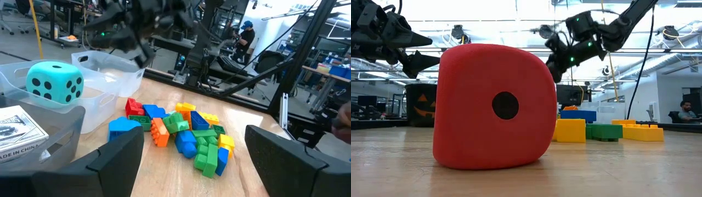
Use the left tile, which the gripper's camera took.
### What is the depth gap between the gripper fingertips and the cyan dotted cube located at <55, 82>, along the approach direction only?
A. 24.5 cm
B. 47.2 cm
A. 24.5 cm

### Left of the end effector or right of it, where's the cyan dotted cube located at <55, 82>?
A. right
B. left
B. left

